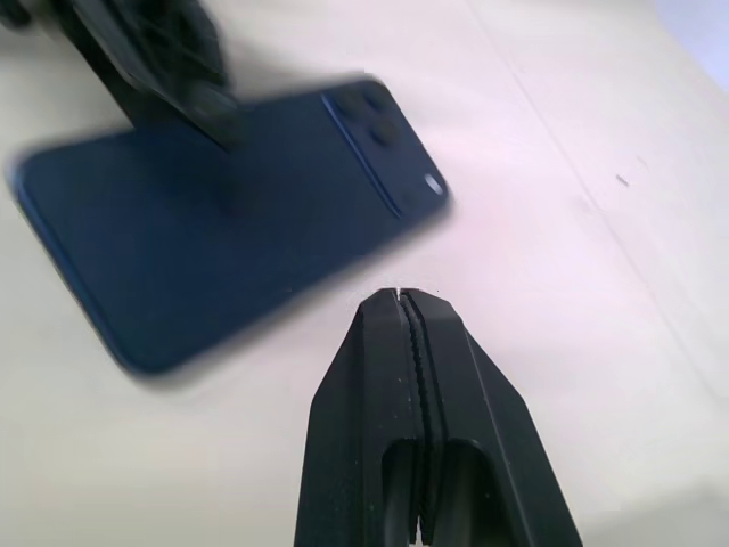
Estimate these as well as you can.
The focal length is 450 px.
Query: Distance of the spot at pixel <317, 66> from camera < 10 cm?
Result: No
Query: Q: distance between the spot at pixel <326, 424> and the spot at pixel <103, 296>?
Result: 8.9 cm
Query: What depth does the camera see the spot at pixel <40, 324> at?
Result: 12.0 cm
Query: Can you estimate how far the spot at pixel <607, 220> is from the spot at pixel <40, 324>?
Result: 27.0 cm
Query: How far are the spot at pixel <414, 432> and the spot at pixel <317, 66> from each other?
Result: 20.8 cm
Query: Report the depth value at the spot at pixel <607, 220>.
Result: 25.6 cm
